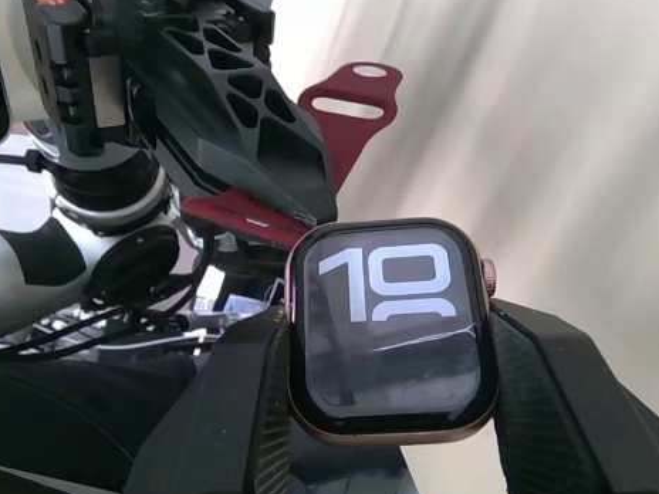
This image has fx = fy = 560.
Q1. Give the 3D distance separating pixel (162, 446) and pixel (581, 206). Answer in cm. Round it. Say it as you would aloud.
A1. Thirteen centimetres.

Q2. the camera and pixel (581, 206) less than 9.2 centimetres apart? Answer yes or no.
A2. No.

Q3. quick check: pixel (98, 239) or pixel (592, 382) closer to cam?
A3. Pixel (592, 382).

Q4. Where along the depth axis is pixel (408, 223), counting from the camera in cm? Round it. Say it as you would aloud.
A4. Ten centimetres.

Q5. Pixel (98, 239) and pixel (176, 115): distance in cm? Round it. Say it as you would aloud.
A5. Twenty-three centimetres.

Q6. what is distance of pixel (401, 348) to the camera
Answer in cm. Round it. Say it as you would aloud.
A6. Nine centimetres.

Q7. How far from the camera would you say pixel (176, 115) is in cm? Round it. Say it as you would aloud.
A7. Twelve centimetres.

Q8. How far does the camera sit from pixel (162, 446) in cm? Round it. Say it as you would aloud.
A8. Six centimetres.

